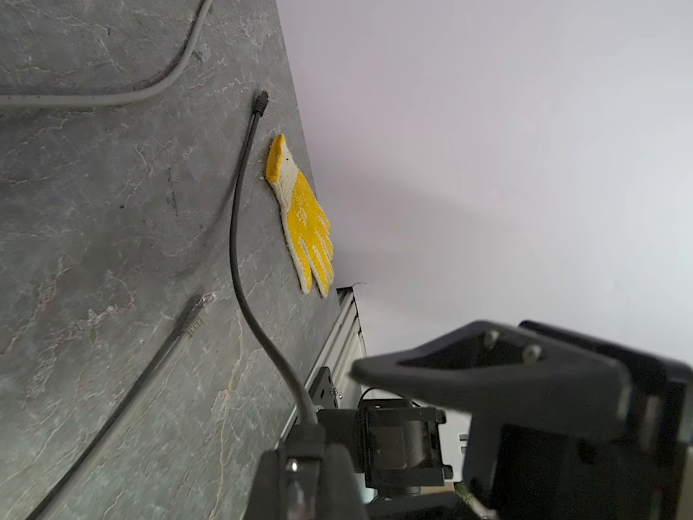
1. please estimate depth for the yellow glove seen at <307, 223>
Roughly 56 cm
2. How much deeper does the surface at <428, 189> sit in the image than the surface at <454, 398>?
Roughly 55 cm
3. how far apart the surface at <476, 257> and the yellow glove seen at <307, 223>
Roughly 31 cm
4. How much greater is the camera distance to the surface at <476, 257> than to the surface at <580, 404>?
Roughly 58 cm
5. Checking: how far is the surface at <308, 490> from my camera right now?
Roughly 8 cm
6. Camera distance of the surface at <633, 83>?
Roughly 60 cm
7. Distance from camera to the surface at <583, 288>: does it exceed 50 cm? Write 1 for yes and 0 for no.
1
